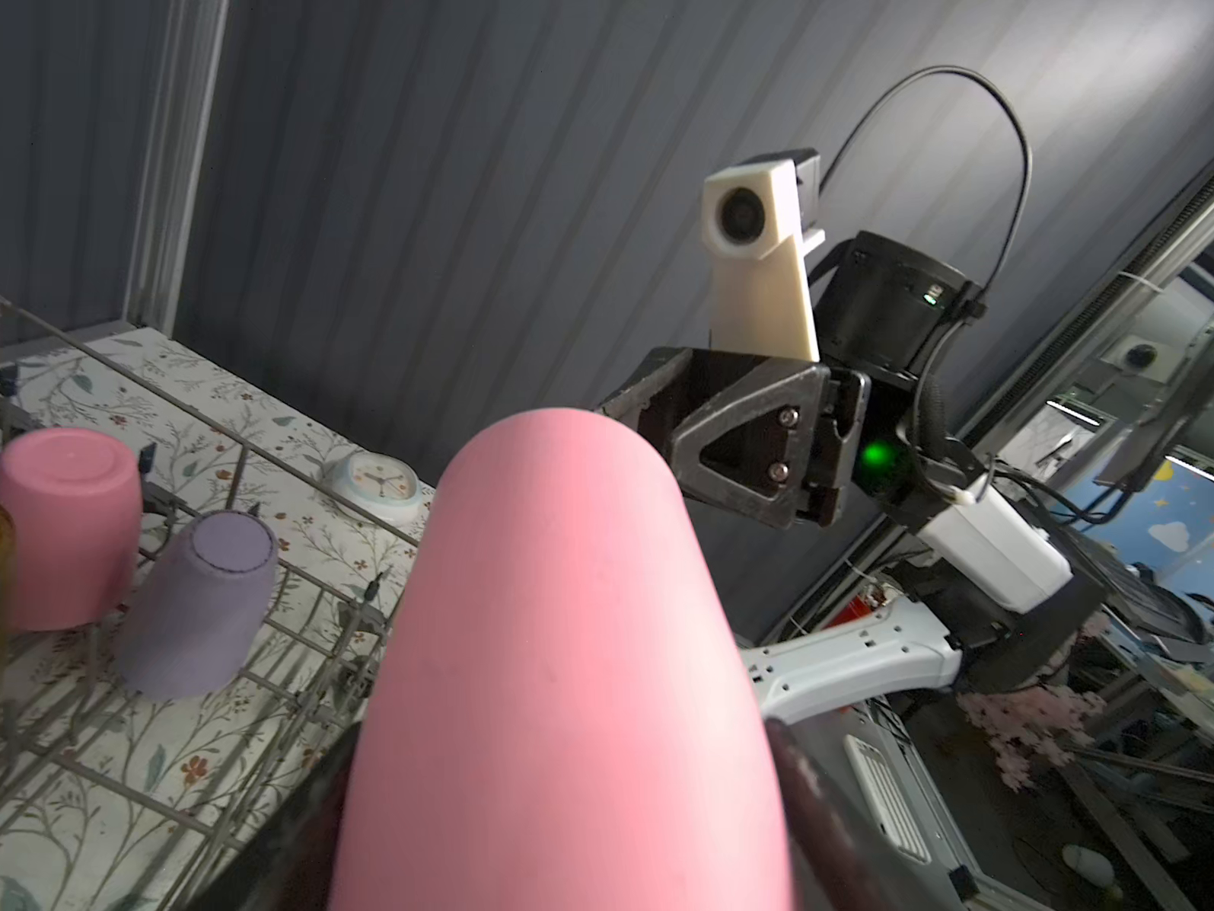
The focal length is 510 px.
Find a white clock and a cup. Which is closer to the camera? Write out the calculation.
White clock: at (368, 477), depth ≈ 61.7 cm
Cup: at (63, 481), depth ≈ 29.0 cm
Depths: 29.0 < 61.7
Closer to the camera: cup
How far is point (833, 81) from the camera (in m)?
0.527
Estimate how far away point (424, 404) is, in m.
0.719
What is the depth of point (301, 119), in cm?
59.3
